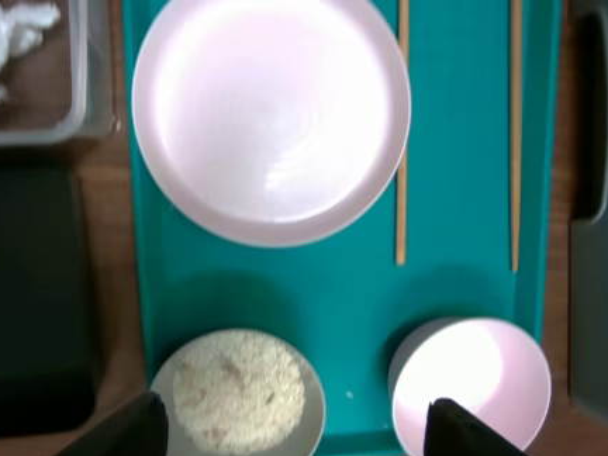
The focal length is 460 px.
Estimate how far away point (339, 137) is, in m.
0.33
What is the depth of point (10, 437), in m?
0.32
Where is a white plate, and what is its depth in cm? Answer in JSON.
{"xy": [270, 93], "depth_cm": 31.9}
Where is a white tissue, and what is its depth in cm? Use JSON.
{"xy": [2, 33], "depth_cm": 26.9}
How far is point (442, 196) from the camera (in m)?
0.35
